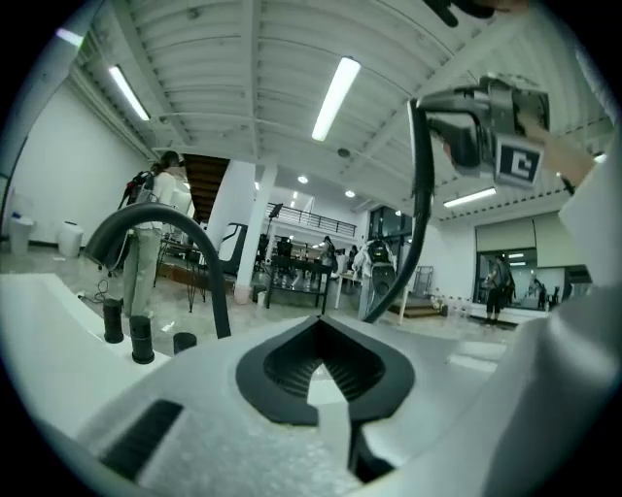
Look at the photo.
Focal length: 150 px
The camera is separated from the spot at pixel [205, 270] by two hundred twenty-six centimetres.
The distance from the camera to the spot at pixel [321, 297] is two hundred ninety-nine centimetres.
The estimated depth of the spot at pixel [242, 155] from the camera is two hundred forty-seven centimetres.
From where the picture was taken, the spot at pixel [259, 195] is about two hundred fifty centimetres away.
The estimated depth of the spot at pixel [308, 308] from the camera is two hundred fifty-four centimetres.
